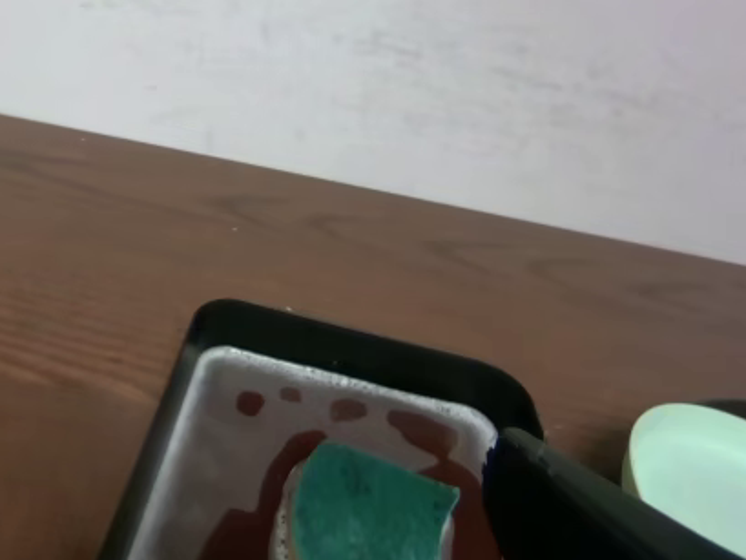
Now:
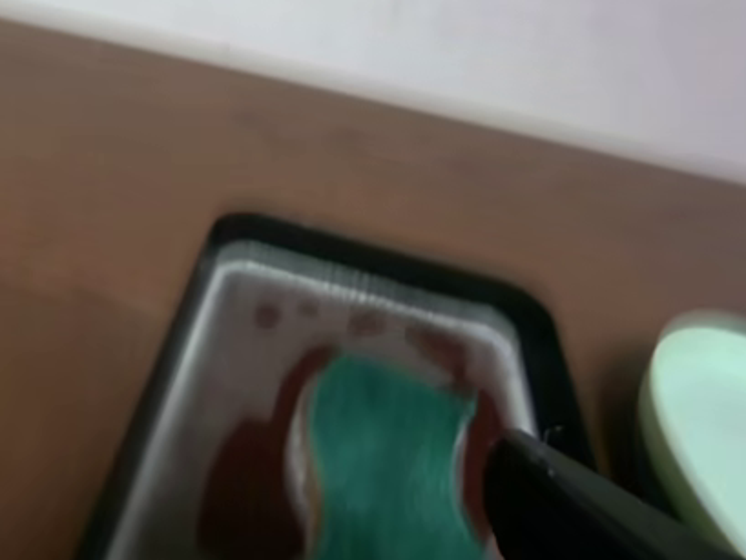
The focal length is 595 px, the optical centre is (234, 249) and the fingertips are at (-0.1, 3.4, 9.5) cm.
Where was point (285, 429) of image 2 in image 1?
[270, 522]
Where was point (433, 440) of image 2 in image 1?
[419, 529]
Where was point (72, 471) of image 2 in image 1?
out of view
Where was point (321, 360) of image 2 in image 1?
[305, 447]
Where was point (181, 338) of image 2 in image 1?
[165, 429]
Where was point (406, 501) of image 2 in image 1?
out of view
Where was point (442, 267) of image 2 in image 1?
[420, 349]
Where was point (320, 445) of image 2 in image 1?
[305, 538]
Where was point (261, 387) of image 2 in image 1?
[245, 478]
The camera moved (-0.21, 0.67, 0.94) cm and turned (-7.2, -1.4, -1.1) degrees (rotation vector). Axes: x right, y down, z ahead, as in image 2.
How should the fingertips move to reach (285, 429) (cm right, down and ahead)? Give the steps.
Same point in image 1: (270, 522)
Lens distortion: small
Without the rotation = (270, 522) rotated by (7.2, 1.4, 1.1) degrees = (278, 437)
Shift in y = 437 − 429 = 8 px, too small to triangulate
Depth ≈ 26.7 cm
Right of the camera = (x − centre x) × depth / focal length = (285 − 234) × 26.7 / 595 = 2.3 cm
Down from the camera = (y − centre y) × depth / focal length = (429 − 249) × 26.7 / 595 = 8.1 cm
Offset = (right, down, depth) − fingertips = (2.3, 8.1, 26.7) − (-0.1, 3.4, 9.5) = (2.4, 4.7, 17.2) cm
Between the fingers? no
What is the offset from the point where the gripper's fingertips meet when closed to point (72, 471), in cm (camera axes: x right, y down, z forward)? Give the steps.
Same point in image 1: out of view, so can't triangulate
Depth ≈ 24.2 cm
Right of the camera = (x − centre x) × depth / focal length = (72 − 234) × 24.2 / 595 = -6.6 cm
Down from the camera = (y − centre y) × depth / focal length = (471 − 249) × 24.2 / 595 = 9.0 cm
Offset = (right, down, depth) − fingertips = (-6.6, 9.0, 24.2) − (-0.1, 3.4, 9.5) = (-6.5, 5.6, 14.7) cm
Between the fingers? no
